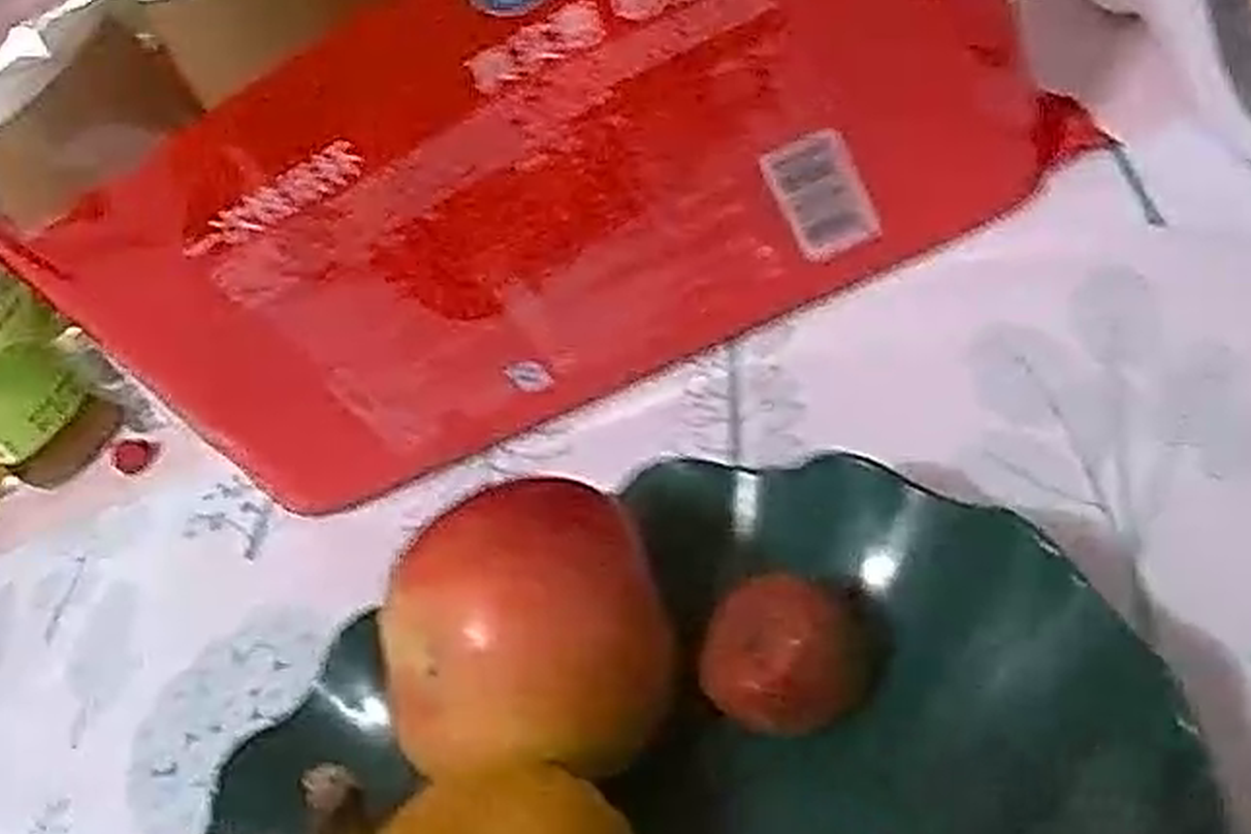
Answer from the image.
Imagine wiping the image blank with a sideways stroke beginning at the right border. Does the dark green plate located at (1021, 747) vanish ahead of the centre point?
yes
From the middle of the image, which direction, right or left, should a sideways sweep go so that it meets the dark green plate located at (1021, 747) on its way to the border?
right
